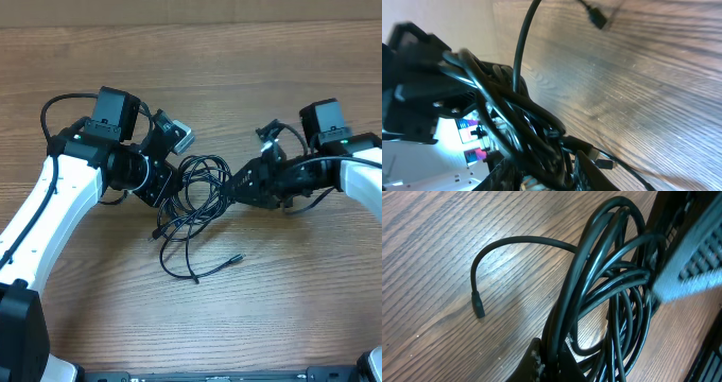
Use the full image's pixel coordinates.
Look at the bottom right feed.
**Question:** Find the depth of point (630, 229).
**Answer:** 288 mm.

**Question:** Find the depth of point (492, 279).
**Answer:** 206 mm.

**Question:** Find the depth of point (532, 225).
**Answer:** 228 mm.

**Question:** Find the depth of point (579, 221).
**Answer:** 254 mm.

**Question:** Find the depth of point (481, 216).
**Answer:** 206 mm.

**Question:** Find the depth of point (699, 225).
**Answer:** 86 mm.

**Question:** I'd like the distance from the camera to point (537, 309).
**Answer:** 223 mm.

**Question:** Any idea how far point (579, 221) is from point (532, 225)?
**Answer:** 71 mm.

